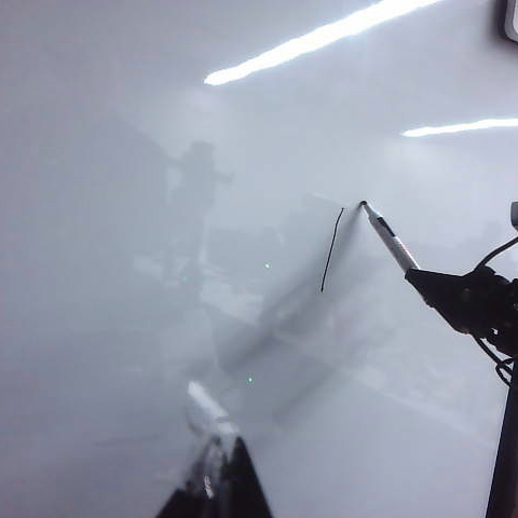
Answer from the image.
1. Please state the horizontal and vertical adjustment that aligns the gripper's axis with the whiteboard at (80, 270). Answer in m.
left by 0.156 m, down by 0.129 m
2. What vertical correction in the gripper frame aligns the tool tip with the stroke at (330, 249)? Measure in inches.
down by 6.5 in
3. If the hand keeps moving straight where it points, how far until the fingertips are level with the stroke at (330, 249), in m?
0.401 m
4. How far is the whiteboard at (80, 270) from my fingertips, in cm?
35.6 cm
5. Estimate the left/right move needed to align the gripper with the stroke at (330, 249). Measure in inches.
right by 2.7 in
